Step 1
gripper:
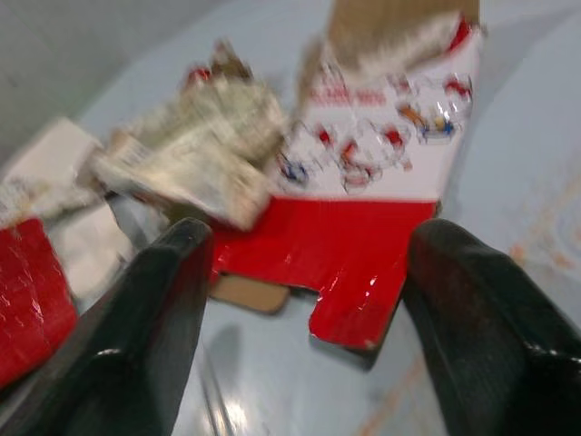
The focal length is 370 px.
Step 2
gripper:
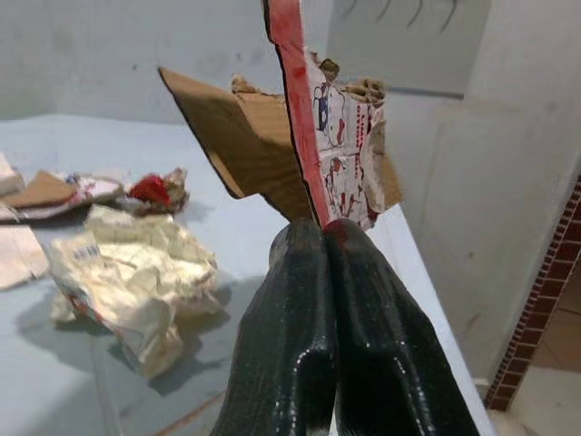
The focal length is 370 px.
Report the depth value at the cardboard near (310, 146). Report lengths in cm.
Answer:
11.3 cm
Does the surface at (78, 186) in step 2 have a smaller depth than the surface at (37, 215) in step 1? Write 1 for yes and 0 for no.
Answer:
0
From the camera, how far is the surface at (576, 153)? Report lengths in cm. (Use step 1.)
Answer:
11.6 cm
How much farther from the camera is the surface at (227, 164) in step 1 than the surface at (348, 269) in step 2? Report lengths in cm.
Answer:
8.6 cm
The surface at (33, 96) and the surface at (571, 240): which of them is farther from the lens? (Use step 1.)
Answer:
The surface at (33, 96)
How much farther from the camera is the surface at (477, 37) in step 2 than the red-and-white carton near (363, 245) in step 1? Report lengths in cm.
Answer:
64.2 cm
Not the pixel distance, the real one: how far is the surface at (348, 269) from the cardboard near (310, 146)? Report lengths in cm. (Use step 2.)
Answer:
5.2 cm
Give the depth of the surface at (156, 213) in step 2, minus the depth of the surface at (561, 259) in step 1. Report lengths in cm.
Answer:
26.7 cm
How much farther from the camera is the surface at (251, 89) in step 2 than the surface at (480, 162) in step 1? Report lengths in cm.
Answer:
3.3 cm
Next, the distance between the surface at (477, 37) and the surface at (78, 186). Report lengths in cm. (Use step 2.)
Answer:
80.5 cm
